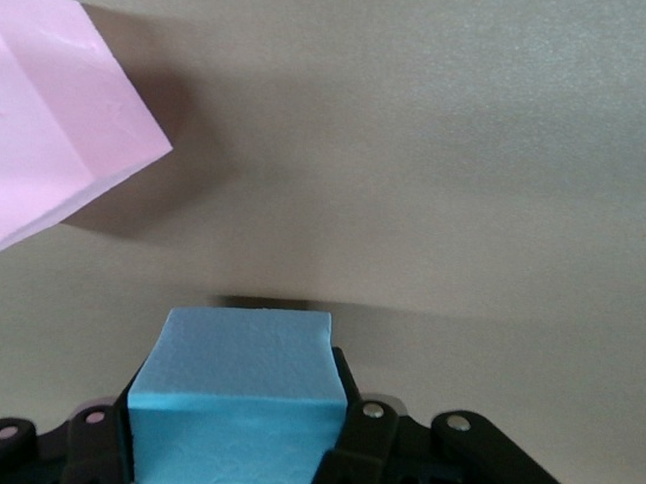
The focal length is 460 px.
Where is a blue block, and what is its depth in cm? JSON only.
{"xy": [238, 401], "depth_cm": 11.9}
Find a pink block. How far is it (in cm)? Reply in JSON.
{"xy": [21, 120], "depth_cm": 11.4}
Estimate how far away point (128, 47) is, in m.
0.167
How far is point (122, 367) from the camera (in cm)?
20.1
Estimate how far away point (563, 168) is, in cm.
15.8
